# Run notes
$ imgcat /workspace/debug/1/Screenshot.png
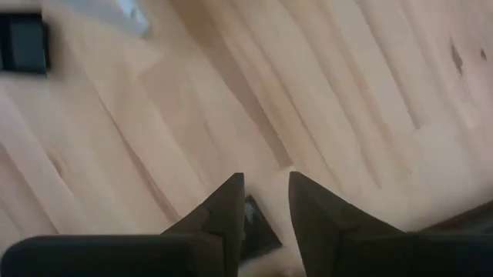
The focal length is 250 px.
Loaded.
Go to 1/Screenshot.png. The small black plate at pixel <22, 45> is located 28.4 cm from the end effector's fingertips.
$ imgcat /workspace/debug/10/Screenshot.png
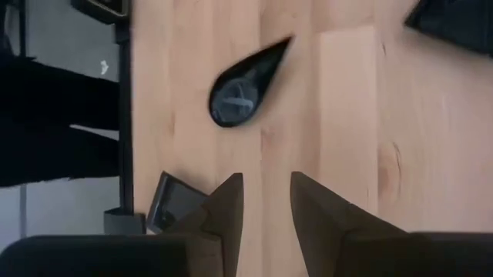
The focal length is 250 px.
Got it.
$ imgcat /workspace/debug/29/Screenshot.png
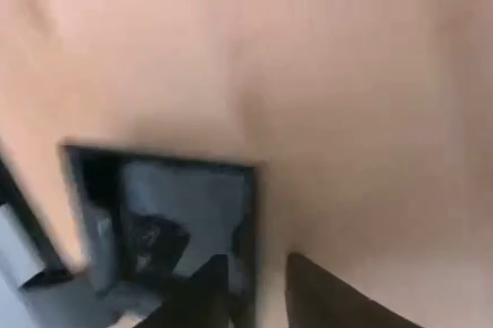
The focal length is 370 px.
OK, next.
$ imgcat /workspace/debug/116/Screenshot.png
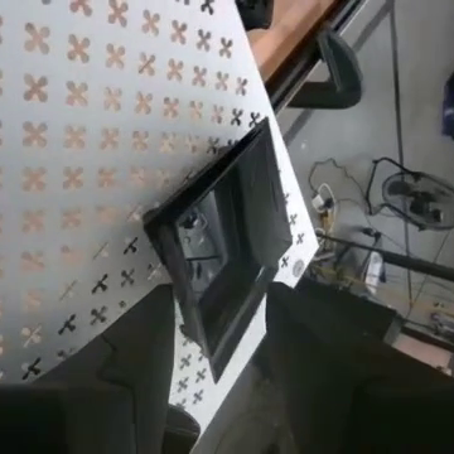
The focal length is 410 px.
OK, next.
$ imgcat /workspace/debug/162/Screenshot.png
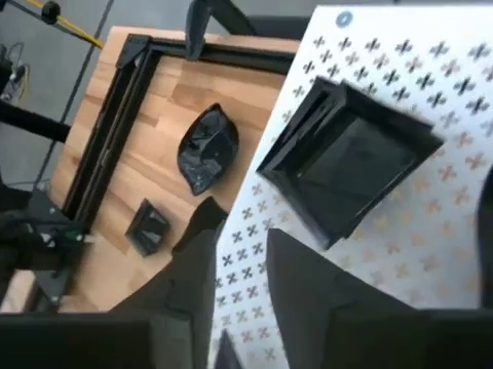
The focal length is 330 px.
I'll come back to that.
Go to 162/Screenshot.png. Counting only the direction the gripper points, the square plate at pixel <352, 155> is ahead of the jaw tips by 6.0 cm.
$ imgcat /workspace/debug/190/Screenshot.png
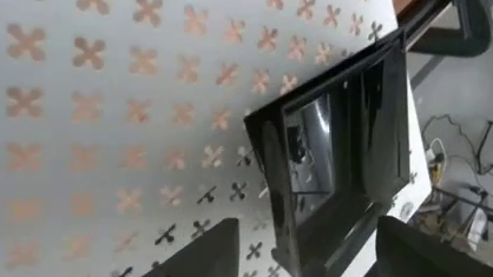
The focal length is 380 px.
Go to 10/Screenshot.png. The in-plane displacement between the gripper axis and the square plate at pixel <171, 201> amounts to 7.9 cm left and 8.0 cm down.
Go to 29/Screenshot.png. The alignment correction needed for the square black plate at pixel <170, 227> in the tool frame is 2.5 cm left and 1.4 cm up.
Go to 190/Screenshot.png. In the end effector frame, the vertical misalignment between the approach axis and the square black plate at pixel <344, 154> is 1.5 cm up.
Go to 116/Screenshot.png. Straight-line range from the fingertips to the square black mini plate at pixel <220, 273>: 4.9 cm.
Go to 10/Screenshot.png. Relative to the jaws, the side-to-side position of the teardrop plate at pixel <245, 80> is 1.0 cm left.
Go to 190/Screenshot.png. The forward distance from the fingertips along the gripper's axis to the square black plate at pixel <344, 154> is 2.4 cm.
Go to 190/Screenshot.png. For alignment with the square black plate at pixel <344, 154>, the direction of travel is right.
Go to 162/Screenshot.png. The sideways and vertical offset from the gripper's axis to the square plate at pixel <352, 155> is 5.8 cm right and 1.4 cm up.
